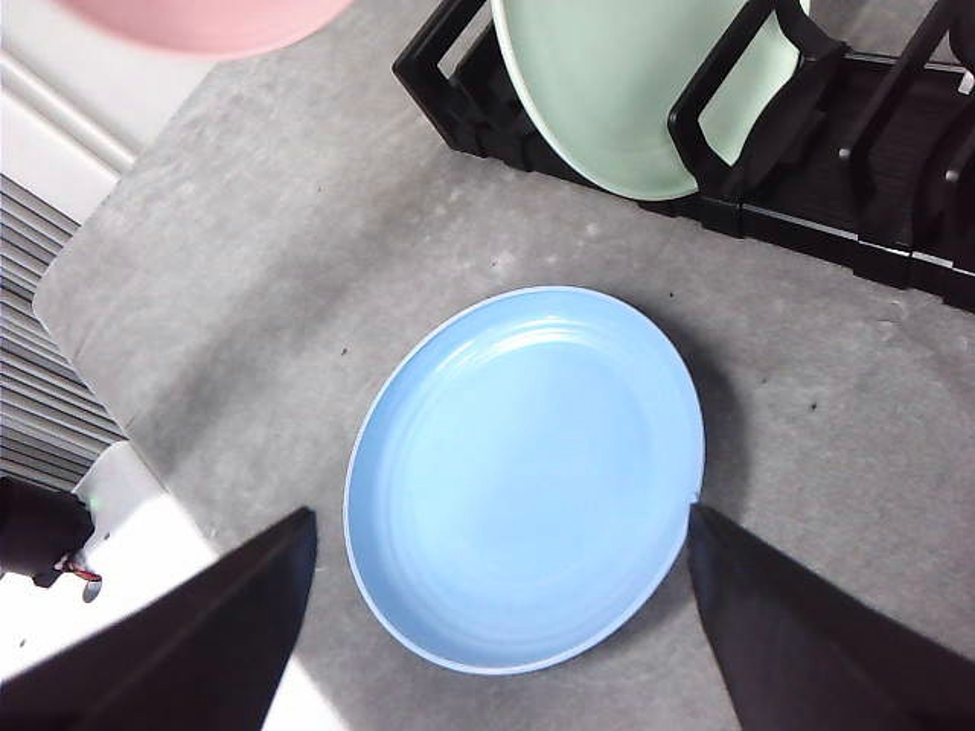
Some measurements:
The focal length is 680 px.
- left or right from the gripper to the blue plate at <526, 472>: right
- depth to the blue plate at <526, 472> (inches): 14.1
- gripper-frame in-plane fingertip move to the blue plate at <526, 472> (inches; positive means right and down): 0.5, 4.3
